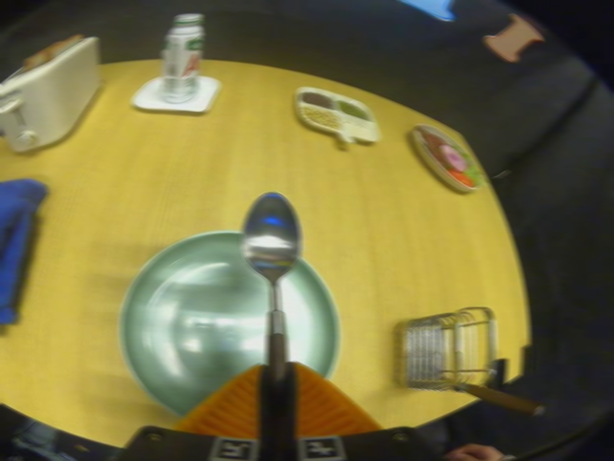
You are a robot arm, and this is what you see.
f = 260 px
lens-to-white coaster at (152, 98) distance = 32.6 centimetres
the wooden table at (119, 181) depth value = 25.7 centimetres
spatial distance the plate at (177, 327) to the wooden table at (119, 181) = 21.4 centimetres
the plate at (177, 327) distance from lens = 20.6 centimetres
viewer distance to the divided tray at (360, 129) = 46.8 centimetres
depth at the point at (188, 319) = 21.4 centimetres
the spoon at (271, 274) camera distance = 14.8 centimetres
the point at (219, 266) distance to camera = 24.6 centimetres
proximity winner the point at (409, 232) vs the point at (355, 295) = the point at (355, 295)
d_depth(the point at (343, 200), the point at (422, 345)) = 11.2 centimetres
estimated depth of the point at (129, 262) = 22.2 centimetres
